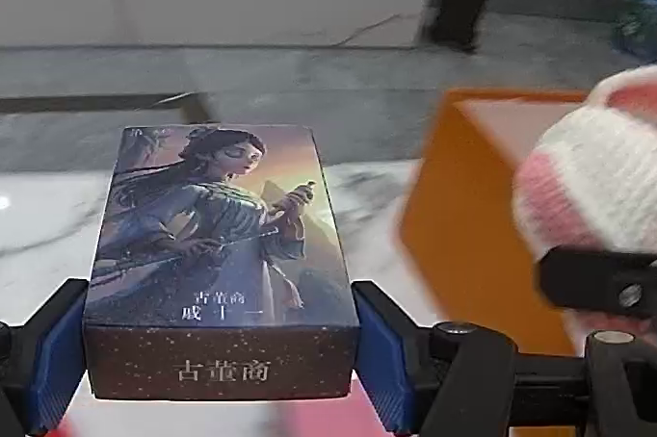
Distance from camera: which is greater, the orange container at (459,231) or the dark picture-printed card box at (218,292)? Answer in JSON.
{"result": "orange container"}
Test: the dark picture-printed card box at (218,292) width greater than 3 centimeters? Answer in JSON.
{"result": true}
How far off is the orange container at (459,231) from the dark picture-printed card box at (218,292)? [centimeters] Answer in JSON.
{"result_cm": 31.1}
